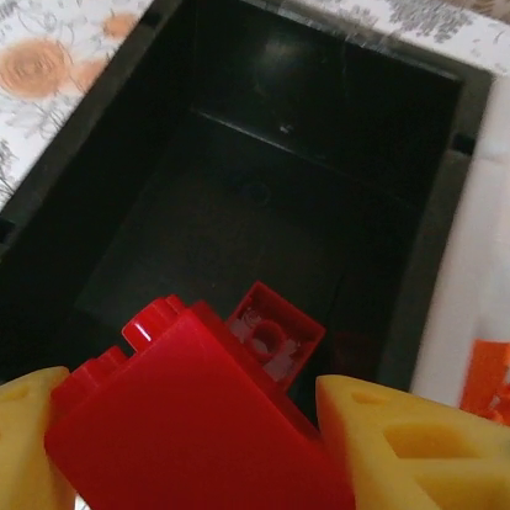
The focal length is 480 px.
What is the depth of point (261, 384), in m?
0.07
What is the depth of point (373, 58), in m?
0.17
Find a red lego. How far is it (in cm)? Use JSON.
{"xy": [205, 425], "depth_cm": 7.3}
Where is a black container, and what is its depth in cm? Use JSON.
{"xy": [101, 154], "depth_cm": 16.3}
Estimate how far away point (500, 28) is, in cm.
27.9
